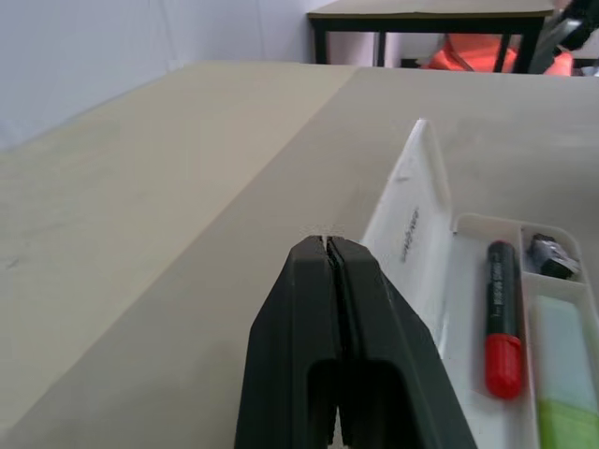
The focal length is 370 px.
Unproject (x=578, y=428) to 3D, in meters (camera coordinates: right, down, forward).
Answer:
(0.131, 0.094, 0.170)

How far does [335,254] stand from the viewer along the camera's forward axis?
0.081 meters

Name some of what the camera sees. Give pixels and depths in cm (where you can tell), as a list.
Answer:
- beige table [168, 215]
- slim black-barrelled red marker [503, 317]: 21.7 cm

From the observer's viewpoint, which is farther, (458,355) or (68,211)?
(68,211)

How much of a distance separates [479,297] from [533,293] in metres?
0.034

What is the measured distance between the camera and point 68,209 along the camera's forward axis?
38.4 cm

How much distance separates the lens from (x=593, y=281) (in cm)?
25.0

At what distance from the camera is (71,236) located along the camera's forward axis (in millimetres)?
344

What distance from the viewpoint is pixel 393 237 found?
187mm

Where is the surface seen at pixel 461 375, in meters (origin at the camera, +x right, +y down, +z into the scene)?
(0.089, 0.081, 0.200)

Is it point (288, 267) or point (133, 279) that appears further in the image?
point (133, 279)

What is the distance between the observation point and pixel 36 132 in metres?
0.547

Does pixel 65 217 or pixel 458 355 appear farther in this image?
pixel 65 217

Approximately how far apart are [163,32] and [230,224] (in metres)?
0.603

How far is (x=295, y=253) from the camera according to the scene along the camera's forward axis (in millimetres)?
82

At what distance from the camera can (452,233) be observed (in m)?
0.289

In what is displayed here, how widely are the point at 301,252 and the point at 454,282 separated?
20.3cm

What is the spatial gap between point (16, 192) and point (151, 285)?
0.265 m
